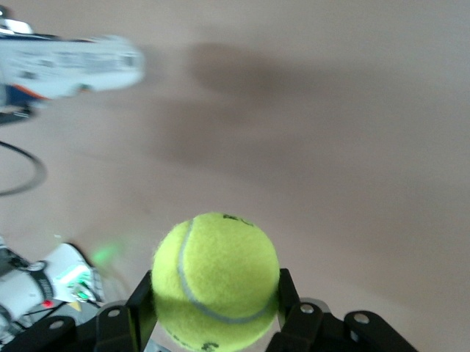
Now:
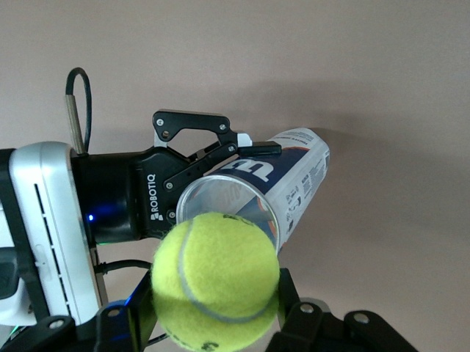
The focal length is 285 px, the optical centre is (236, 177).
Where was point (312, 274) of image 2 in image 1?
[229, 202]
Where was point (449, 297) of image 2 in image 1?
[309, 210]
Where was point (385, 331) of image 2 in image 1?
on the gripper
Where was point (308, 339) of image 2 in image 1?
on the gripper
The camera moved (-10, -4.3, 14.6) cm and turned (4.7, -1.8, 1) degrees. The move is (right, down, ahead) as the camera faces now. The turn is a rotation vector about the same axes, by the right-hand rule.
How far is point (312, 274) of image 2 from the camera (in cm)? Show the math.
Same point in image 1: (229, 202)
Lens distortion: small
Corrected for the turn = (229, 202) rotated by (-4.7, 1.8, -1) degrees = (239, 226)
Parallax in x = 239 - 312 = -73 px
Pixels from centre = 239 - 236 = 3 px
Depth = (focal length × move right - pixels from centre × move ahead) / parallax = (285 × (-10) - 3 × 14.6) / (-73) = (-2850 - 43.8) / (-73) = -2893.8 / (-73) = 39.6 cm
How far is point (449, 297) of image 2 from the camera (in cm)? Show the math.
Same point in image 1: (309, 210)
Lens distortion: small
Corrected for the turn = (309, 210) rotated by (-4.7, 1.8, -1) degrees = (320, 233)
Parallax in x = 320 - 449 = -129 px
Pixels from centre = 320 - 236 = 84 px
Depth = (focal length × move right - pixels from centre × move ahead) / parallax = (285 × (-10) - 84 × 14.6) / (-129) = (-2850 - 1226.4) / (-129) = -4076.4 / (-129) = 31.6 cm
